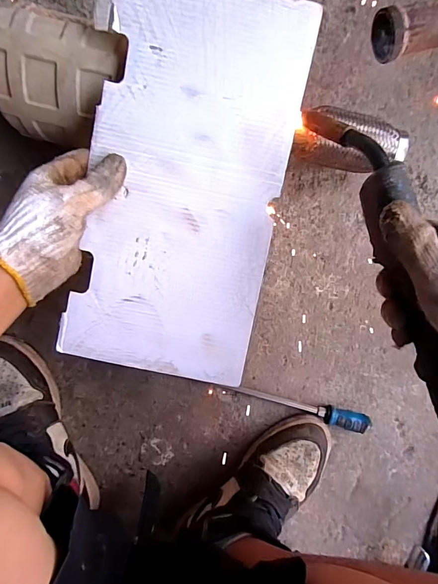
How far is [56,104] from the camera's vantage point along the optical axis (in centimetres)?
34.4

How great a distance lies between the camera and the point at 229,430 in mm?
514

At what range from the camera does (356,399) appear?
0.51 m

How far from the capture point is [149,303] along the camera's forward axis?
1.115 ft

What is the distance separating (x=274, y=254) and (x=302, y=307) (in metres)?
0.08

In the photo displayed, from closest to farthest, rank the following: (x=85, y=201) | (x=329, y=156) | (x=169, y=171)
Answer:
(x=85, y=201)
(x=169, y=171)
(x=329, y=156)

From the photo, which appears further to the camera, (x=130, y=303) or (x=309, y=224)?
(x=309, y=224)

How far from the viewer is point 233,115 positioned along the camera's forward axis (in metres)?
0.32

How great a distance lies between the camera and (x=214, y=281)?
0.34 metres

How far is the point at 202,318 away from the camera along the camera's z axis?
13.50 inches

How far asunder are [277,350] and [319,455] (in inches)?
5.76

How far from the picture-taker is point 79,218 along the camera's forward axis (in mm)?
293

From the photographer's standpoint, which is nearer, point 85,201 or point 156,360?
point 85,201

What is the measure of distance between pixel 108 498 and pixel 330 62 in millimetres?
657

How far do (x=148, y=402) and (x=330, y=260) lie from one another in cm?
31.5

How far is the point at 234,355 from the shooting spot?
1.133 ft

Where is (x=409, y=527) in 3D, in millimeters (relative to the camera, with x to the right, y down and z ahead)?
(286, 352, 546)

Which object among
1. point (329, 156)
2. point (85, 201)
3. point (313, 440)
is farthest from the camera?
point (313, 440)

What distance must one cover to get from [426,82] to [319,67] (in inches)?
5.58

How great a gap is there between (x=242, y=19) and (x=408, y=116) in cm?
27.9

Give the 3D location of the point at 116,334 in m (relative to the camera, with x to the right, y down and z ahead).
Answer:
(-0.096, 0.039, 0.344)

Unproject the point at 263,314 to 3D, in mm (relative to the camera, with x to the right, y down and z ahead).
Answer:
(60, 31, 494)

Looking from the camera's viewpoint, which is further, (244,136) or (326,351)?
(326,351)
